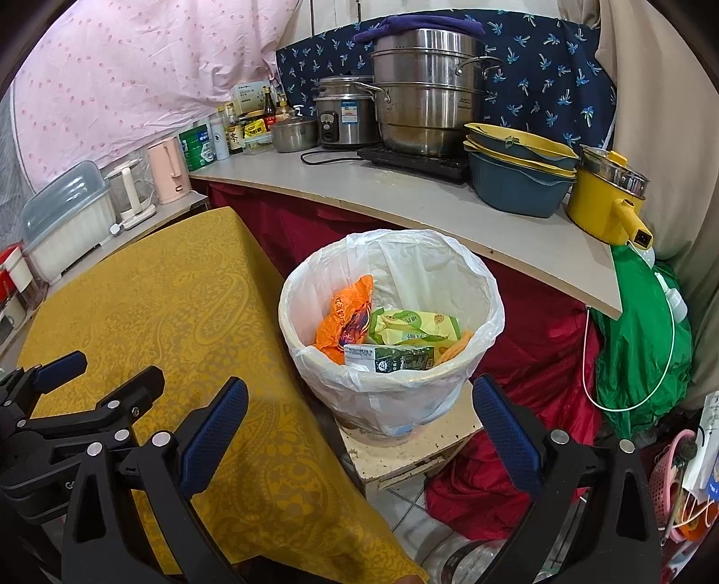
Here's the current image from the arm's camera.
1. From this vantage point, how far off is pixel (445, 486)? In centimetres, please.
68.6 cm
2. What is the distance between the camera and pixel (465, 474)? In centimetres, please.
64.3 cm
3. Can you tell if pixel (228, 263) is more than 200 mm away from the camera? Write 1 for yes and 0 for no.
1
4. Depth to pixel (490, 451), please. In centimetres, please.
60.7 cm
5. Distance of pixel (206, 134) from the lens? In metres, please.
0.865 m
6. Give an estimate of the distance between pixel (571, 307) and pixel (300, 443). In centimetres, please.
50.3 cm
